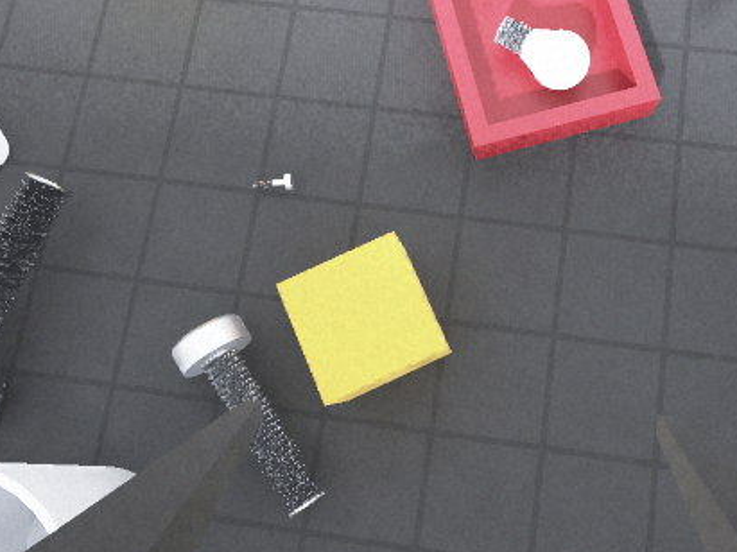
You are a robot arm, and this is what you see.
(1) The point at 70,155: how much farther than the bolt @ 235,388? Measure in centimeters. Tell me briefly.
Solution: The front-to-back separation from the bolt @ 235,388 back to the point at 70,155 is 5.0 cm.
(2) The point at 386,140: how much farther than the block @ 363,319? Measure in centimeters. Tell me briefly.
Solution: The front-to-back separation from the block @ 363,319 back to the point at 386,140 is 5.9 cm.
(3) The point at 36,63: how much farther than the point at 79,518? Measure in centimeters. Tell me briefly.
Solution: The front-to-back separation from the point at 79,518 back to the point at 36,63 is 23.6 cm.
